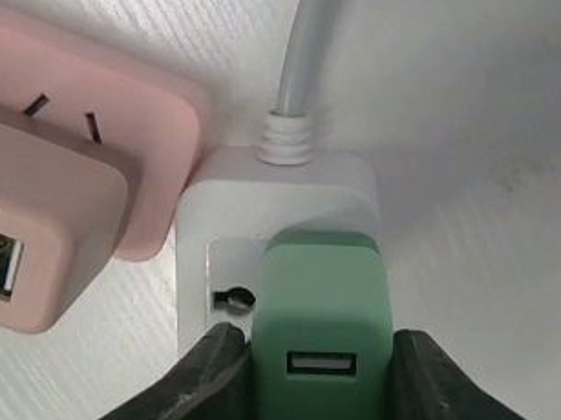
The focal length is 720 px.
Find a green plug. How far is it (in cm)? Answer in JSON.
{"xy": [324, 331], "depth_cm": 13.1}
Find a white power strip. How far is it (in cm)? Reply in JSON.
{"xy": [242, 199], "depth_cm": 16.6}
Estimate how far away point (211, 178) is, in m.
0.164
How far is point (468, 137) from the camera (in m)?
0.190
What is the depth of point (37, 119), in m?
0.162
